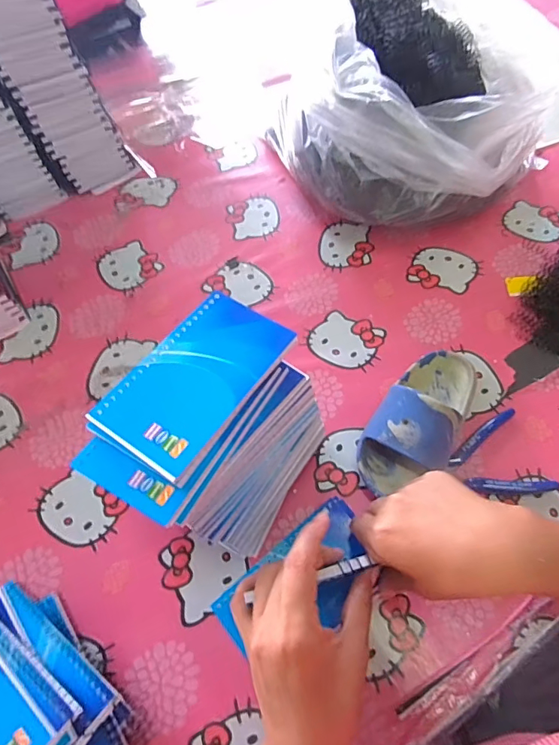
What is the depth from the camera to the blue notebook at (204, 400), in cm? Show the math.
Edge pixels: (250, 308), (131, 454)
Real size across the line of sight ~ 13.4 cm
Size in the image = sqrt((250 - 131)**2 + (454 - 308)**2) = 188 px
Focal length ~ 470 px
Distance = focal length * real size / size in the image = 470 * 13.4 / 188 = 33.5 cm
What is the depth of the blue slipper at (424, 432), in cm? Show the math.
Edge pixels: (463, 355), (374, 494)
Real size across the line of sight ~ 16.2 cm
Size in the image = sqrt((463 - 374)**2 + (494 - 355)**2) = 165 px
Distance = focal length * real size / size in the image = 470 * 16.2 / 165 = 46.1 cm
